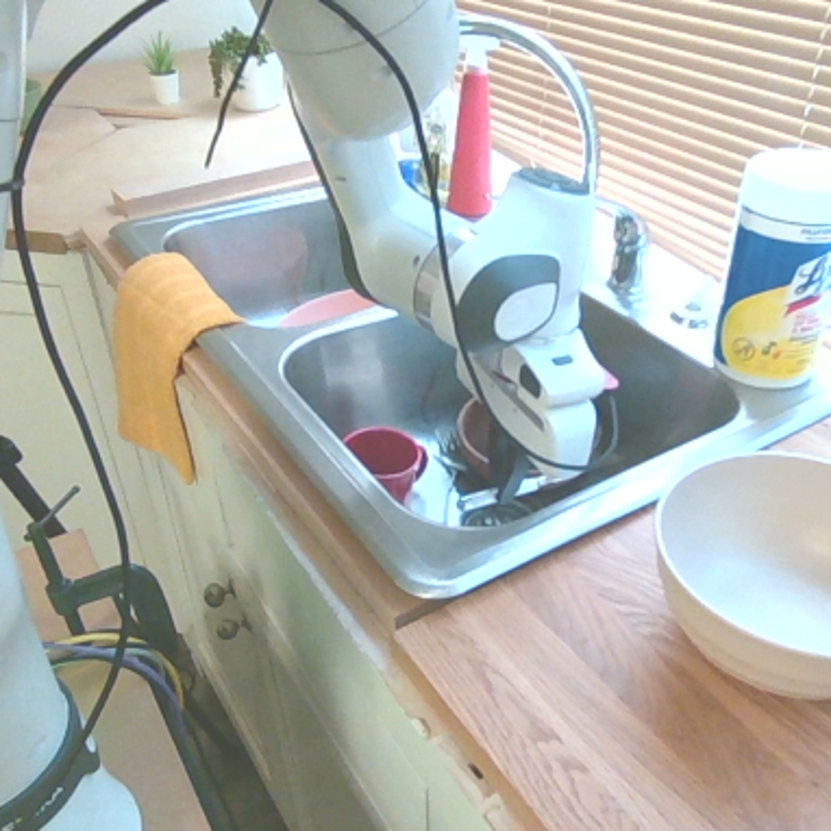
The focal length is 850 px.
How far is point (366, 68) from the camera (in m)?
0.472
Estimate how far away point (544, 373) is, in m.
0.741
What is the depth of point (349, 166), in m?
0.635
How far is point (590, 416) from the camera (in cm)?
76.0
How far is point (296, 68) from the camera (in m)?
0.487
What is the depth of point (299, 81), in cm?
50.0
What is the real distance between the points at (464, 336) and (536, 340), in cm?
10.7
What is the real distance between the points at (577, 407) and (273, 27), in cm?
40.7
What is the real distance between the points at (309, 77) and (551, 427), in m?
0.369
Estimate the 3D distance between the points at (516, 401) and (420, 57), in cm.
38.5
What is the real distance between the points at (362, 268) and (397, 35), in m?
0.267
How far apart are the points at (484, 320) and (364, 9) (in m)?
0.259
